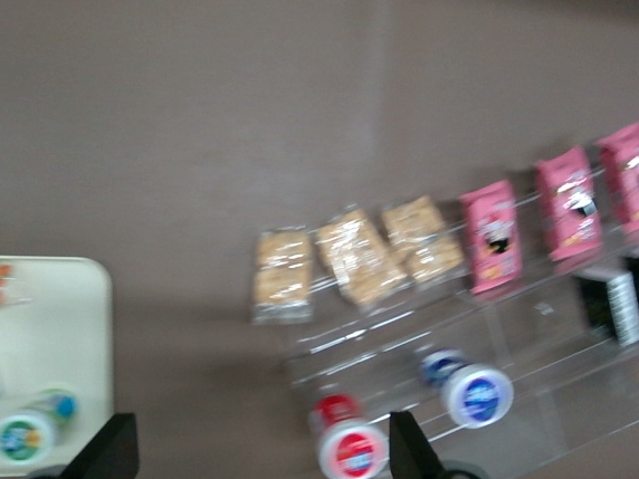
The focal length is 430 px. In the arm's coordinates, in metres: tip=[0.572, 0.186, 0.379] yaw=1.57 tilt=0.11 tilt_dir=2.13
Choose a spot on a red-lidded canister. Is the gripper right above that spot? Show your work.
Red-lidded canister: pixel (353, 451)
Where the gripper would land: (260, 293)
Offset right in the picture: about 0.079 m
Offset up in the picture: about -0.131 m
Picture right, in the arm's axes = (cos(yaw), sin(yaw)) = (cos(1.57), sin(1.57)) = (0.001, 1.000)
Picture up, in the arm's axes = (-sin(yaw), cos(yaw)) = (-1.000, 0.001)
Move = offset right * picture right + offset up * picture up = 0.079 * (0.001, 1.000) + (-0.131) * (-1.000, 0.001) = (0.131, 0.079) m
Goal = tip + move = (0.572, 0.186) + (0.131, 0.079) = (0.703, 0.265) m
Length of the move = sqrt(0.131^2 + 0.079^2) = 0.153 m
Lined up (within 0.02 m)? 0.153 >= 0.02, so no
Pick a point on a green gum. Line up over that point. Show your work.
Green gum: pixel (27, 436)
Where the gripper would land: (260, 293)
Offset right in the picture: about -0.245 m
Offset up in the picture: about -0.136 m
Picture right, in the arm's axes = (cos(yaw), sin(yaw)) = (cos(1.57), sin(1.57)) = (0.001, 1.000)
Picture up, in the arm's axes = (-sin(yaw), cos(yaw)) = (-1.000, 0.001)
Move = offset right * picture right + offset up * picture up = -0.245 * (0.001, 1.000) + (-0.136) * (-1.000, 0.001) = (0.136, -0.245) m
Goal = tip + move = (0.572, 0.186) + (0.136, -0.245) = (0.708, -0.059) m
Length of the move = sqrt(0.136^2 + (-0.245)^2) = 0.280 m
Lined up to begin with (within 0.02 m)? 0.280 >= 0.02, so no
